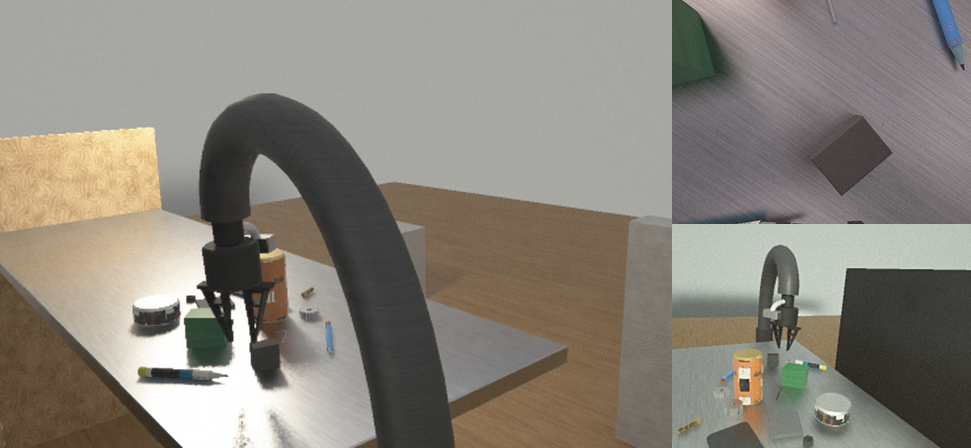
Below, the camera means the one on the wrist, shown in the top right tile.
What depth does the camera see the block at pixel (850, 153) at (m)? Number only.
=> 0.132
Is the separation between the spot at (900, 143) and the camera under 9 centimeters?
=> no
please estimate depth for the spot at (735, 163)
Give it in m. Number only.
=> 0.173
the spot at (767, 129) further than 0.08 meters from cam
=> yes
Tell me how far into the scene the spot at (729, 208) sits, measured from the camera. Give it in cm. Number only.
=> 17.3
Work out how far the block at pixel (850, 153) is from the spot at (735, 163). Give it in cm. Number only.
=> 8.9
